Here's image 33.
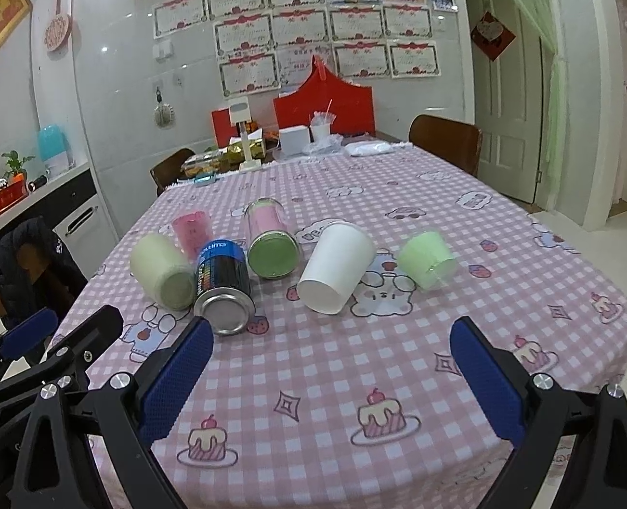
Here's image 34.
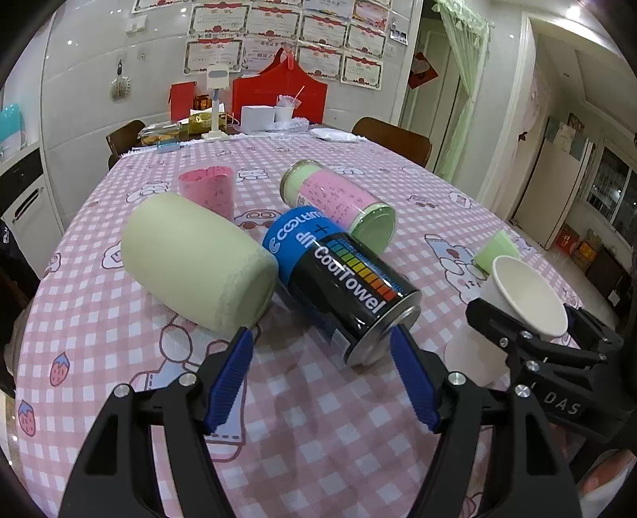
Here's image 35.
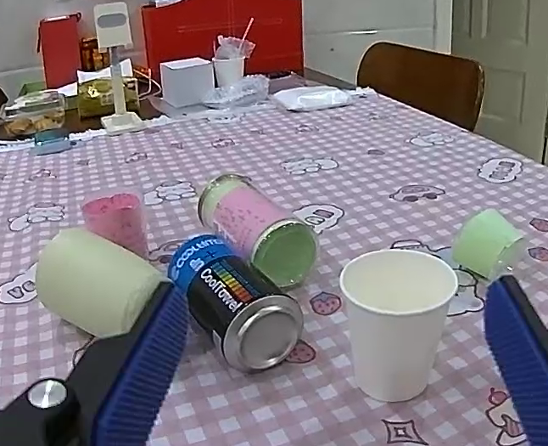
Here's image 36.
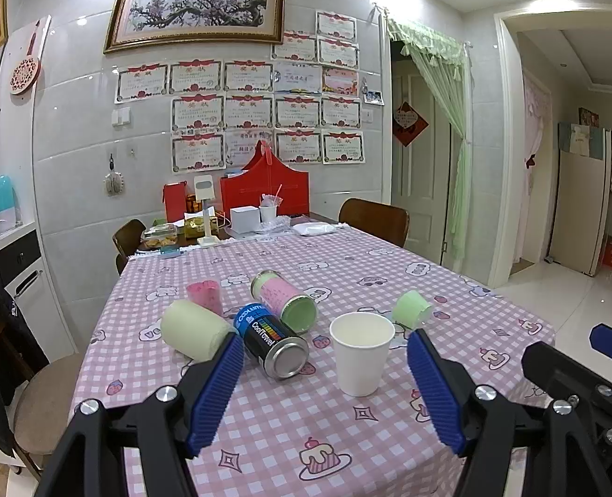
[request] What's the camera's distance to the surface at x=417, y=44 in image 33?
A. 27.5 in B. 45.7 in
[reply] B
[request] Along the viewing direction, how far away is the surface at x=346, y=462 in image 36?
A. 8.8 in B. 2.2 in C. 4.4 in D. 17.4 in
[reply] A
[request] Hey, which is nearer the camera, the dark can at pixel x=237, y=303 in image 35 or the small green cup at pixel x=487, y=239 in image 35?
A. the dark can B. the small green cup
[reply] A
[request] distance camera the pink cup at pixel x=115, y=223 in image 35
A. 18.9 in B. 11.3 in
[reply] A
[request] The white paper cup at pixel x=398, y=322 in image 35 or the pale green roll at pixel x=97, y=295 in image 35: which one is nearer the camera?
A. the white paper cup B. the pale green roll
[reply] A
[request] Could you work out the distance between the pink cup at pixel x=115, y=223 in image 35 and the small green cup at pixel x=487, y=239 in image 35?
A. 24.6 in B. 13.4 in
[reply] B
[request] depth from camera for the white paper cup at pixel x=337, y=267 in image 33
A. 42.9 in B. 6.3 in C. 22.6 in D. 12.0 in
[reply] D
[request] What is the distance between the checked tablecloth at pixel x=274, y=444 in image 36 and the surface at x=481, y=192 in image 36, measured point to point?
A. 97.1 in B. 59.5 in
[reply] A
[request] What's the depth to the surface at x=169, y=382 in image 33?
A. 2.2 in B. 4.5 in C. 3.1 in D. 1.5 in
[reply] C
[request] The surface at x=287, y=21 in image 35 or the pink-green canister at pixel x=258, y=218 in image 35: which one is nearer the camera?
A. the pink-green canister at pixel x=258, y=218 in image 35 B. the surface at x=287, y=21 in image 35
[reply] A
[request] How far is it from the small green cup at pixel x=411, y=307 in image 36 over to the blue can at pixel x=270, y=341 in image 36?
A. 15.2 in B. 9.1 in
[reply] B
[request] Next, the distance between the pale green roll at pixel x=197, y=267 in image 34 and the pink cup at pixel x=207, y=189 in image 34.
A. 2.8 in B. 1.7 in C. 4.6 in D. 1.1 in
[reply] C
